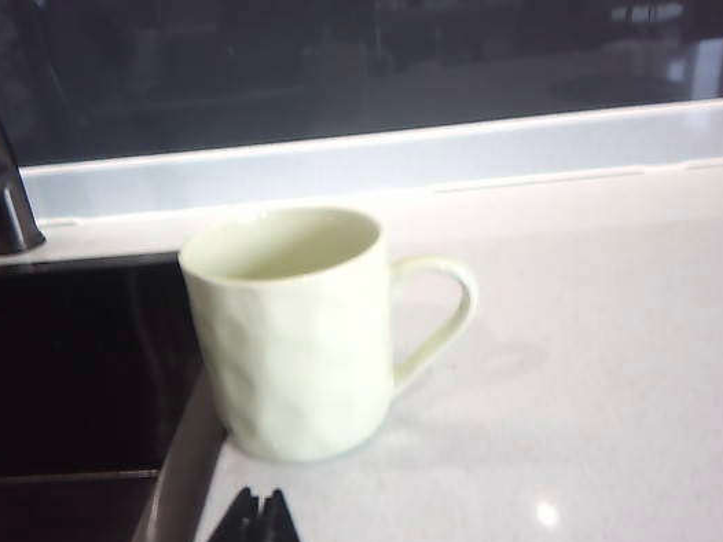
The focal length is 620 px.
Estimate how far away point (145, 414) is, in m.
0.327
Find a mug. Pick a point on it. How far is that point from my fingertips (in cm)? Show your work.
Where the fingertips would meet: at (264, 516), depth ≈ 9.6 cm
Mug: at (296, 337), depth ≈ 24.1 cm
Ahead = object depth - fingertip depth = 24.1 - 9.6 = 14.5 cm
Right of the fingertips ≈ -0.1 cm
Down from the fingertips ≈ -1.2 cm
Straight-line distance = sqrt(ahead^2 + right^2 + down^2) = sqrt(14.5^2 + (-0.1)^2 + (-1.2)^2) = 14.5 cm
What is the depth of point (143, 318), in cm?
42.6
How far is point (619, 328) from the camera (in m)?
0.346
